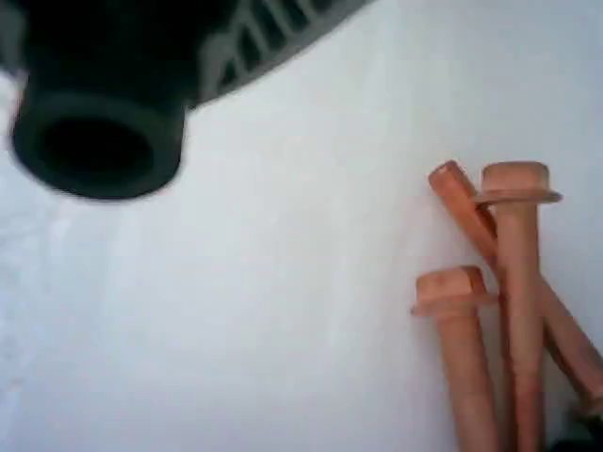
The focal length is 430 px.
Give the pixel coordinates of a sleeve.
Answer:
(99,142)

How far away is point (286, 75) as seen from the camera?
0.694 feet

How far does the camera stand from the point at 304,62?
21.0cm
